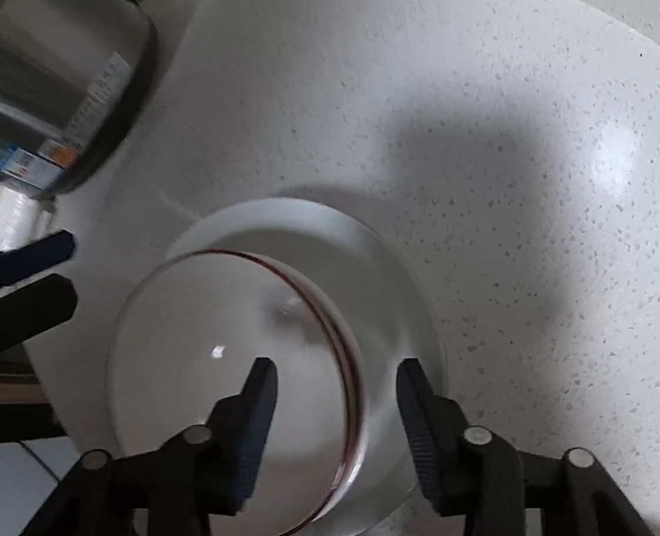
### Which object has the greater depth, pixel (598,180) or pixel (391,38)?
Pixel (391,38).

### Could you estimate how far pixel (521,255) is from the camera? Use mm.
About 174 millimeters.

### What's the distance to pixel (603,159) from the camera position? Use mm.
About 165 millimeters.

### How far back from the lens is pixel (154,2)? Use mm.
About 359 millimeters.

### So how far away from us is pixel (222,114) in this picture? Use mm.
About 259 millimeters.

